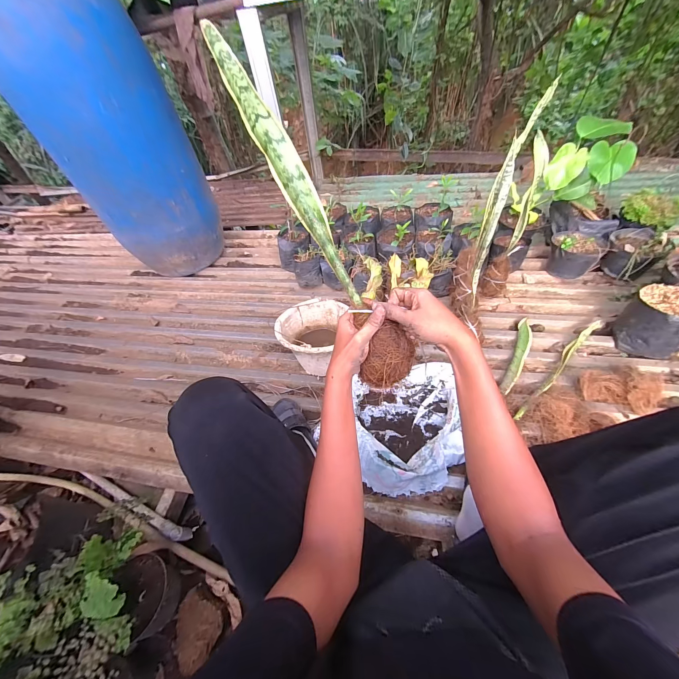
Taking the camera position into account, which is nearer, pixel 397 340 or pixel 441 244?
pixel 397 340

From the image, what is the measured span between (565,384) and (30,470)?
1642 mm

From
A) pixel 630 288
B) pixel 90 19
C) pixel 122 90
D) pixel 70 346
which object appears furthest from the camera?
pixel 70 346

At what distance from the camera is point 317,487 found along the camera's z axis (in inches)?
15.55

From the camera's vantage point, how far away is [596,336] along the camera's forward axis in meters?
0.908

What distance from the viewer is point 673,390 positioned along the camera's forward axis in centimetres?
77.8

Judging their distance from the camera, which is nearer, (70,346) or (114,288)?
(70,346)

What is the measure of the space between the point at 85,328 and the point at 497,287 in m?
1.652

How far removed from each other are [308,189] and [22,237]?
2384mm

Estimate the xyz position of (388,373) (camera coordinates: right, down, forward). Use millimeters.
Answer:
(73, 52, 428)

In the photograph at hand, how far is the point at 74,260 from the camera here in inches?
61.03

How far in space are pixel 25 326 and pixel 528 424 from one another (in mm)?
1916

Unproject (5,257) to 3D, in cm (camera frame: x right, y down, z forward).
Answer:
(-191.9, -47.4, 164.0)

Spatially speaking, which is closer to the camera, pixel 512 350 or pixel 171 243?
pixel 512 350

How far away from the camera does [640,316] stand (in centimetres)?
80.2

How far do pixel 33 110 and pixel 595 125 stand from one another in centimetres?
180.4

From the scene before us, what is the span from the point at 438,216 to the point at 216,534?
122.6cm

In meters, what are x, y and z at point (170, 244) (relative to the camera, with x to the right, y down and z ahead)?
(-0.721, -0.404, 1.217)

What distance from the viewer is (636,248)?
976mm

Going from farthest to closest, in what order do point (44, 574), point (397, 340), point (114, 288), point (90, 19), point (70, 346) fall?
point (114, 288) → point (70, 346) → point (90, 19) → point (44, 574) → point (397, 340)

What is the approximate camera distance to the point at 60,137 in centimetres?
90.8

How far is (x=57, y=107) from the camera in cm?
85.6

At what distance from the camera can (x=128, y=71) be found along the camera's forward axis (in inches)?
33.20
